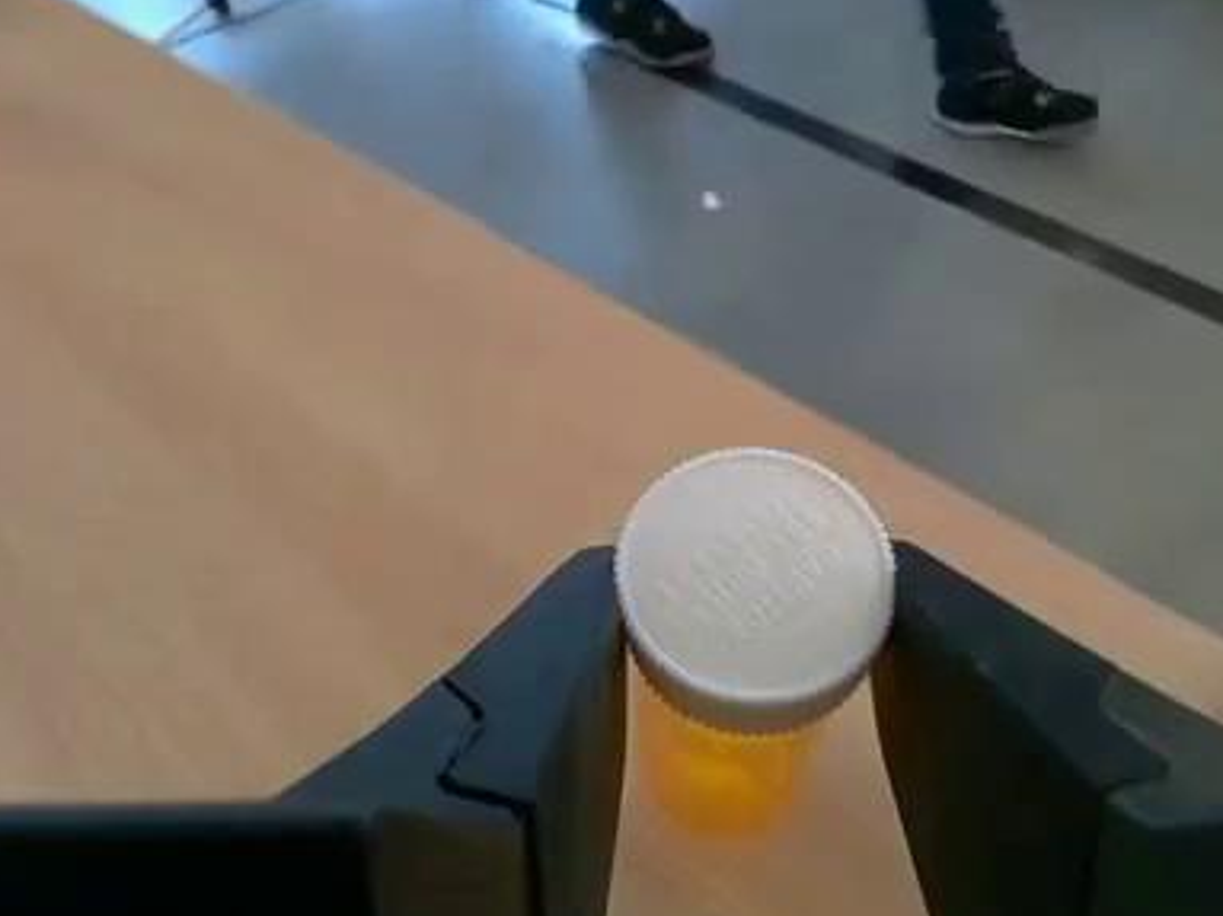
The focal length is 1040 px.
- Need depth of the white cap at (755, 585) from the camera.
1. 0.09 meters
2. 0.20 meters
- 1.
